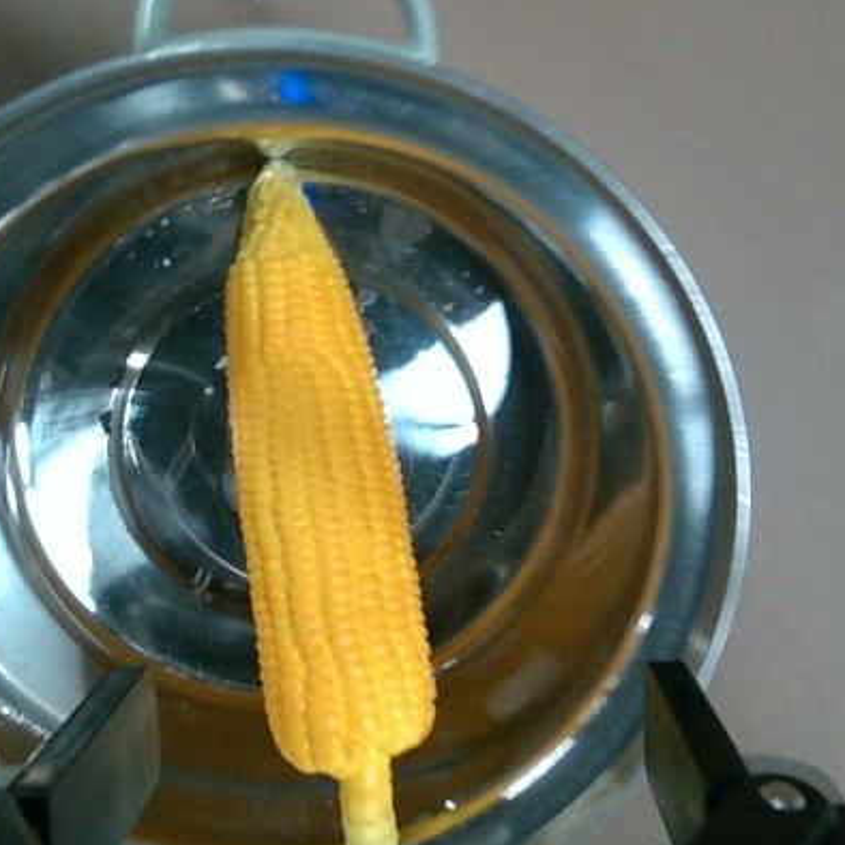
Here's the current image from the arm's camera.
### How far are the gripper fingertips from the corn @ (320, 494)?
73 millimeters

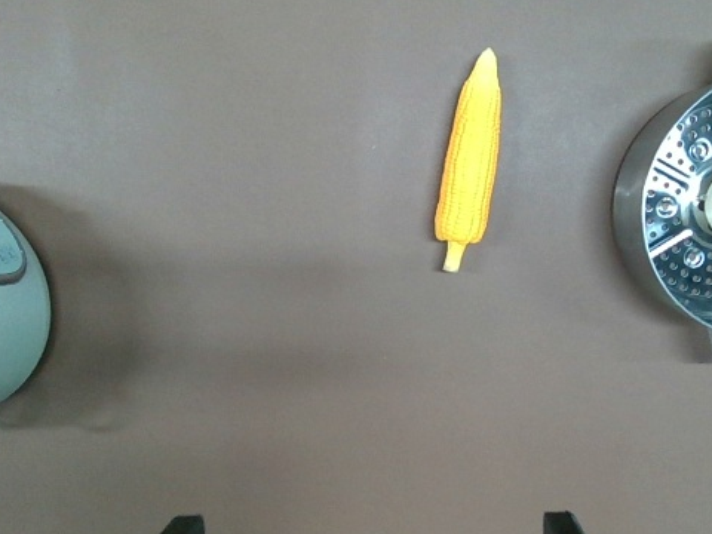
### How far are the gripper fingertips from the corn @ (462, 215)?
409 millimeters

